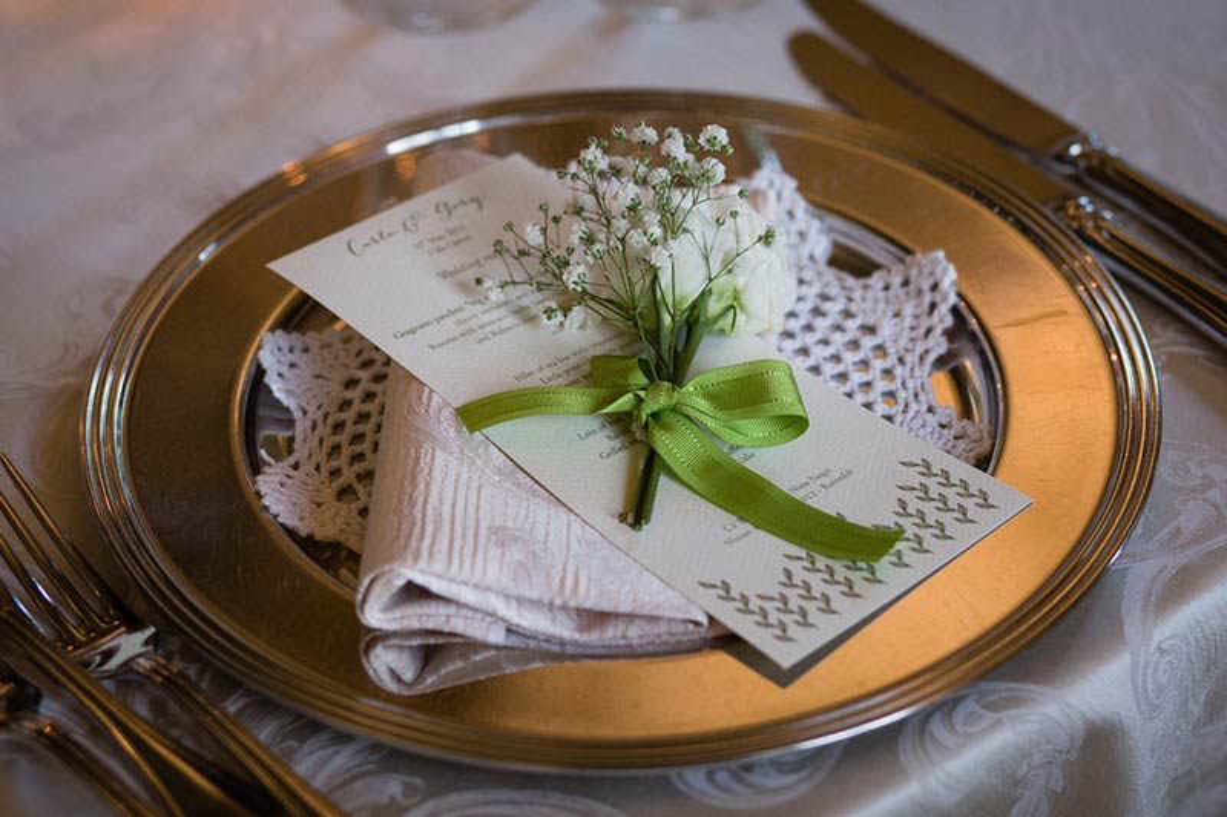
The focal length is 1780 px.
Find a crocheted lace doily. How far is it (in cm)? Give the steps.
Location: (815, 336)
Opposite edges: (263, 459), (950, 311)
Apparent size = √((950 - 263)² + (459 - 311)²) = 703 px
True size ≈ 21.2 cm
Distance = focal length · true size / apparent size = 1780 · 21.2 / 703 = 53.7 cm
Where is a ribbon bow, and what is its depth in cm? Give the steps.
Location: (694, 452)
Opposite edges: (467, 403), (899, 532)
Apparent size = √((899 - 467)² + (532 - 403)²) = 451 px
True size ≈ 12.5 cm
Distance = focal length · true size / apparent size = 1780 · 12.5 / 451 = 49.3 cm
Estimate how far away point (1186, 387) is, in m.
0.534
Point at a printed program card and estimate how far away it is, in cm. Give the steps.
Location: (601, 457)
Opposite edges: (332, 236), (921, 580)
Apparent size = √((921 - 332)² + (580 - 236)²) = 682 px
True size ≈ 19.0 cm
Distance = focal length · true size / apparent size = 1780 · 19.0 / 682 = 49.6 cm
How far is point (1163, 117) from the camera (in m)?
0.655
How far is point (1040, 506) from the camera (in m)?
0.477
